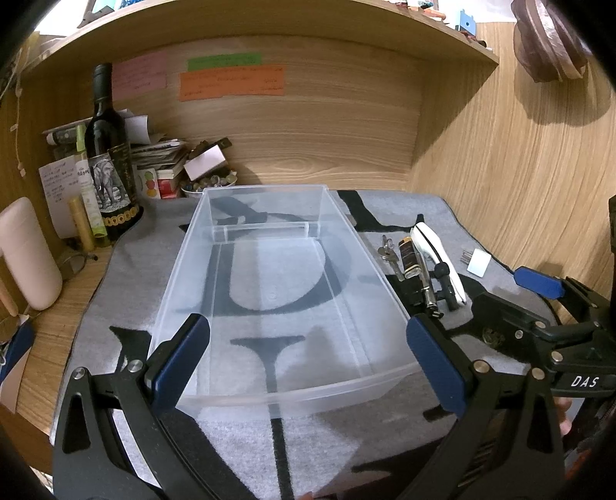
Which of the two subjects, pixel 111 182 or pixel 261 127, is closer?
pixel 111 182

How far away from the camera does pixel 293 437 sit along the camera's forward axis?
127 mm

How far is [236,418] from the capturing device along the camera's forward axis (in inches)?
4.96

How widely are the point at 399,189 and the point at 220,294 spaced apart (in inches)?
19.32

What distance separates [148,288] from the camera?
0.732 feet

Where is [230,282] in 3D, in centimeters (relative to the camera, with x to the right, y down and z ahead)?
(-8.3, 3.6, 24.7)

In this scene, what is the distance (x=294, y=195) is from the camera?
0.288 metres

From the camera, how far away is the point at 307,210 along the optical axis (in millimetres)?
303

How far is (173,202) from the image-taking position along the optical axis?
339 mm

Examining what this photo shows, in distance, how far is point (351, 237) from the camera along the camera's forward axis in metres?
0.216

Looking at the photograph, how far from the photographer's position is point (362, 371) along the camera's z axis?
177mm

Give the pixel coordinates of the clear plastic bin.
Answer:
(277,285)

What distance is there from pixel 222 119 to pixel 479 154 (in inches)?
18.96

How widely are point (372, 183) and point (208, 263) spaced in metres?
0.410

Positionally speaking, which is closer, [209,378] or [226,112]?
[209,378]

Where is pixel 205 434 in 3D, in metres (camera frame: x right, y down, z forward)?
(-0.073, 0.134, 0.119)

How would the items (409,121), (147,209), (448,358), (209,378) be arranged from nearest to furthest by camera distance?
(448,358), (209,378), (147,209), (409,121)

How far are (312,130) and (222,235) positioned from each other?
27.4 centimetres
